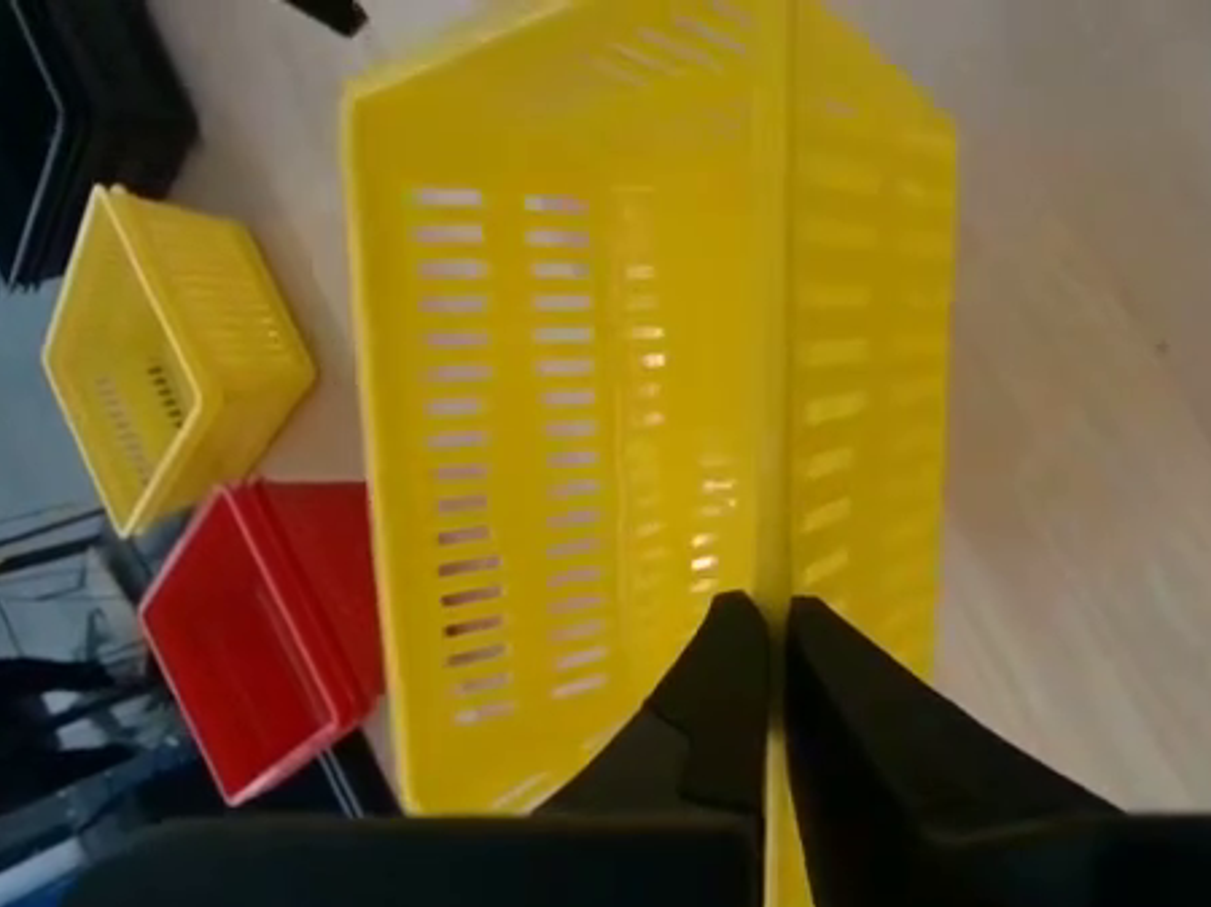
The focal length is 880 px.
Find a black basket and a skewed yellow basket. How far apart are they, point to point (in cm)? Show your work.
Black basket: pixel (65, 111), depth ≈ 38.3 cm
Skewed yellow basket: pixel (652, 170), depth ≈ 19.0 cm
Offset in the image plane ≈ 29.0 cm
Depth offset = 38.3 - 19.0 = 19.3 cm
Straight-line distance = sqrt(offset in the image plane^2 + depth offset^2) = sqrt(29.0^2 + 19.3^2) = 34.8 cm
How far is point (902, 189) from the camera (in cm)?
13.7
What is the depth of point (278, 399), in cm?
40.7
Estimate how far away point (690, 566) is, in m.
0.210
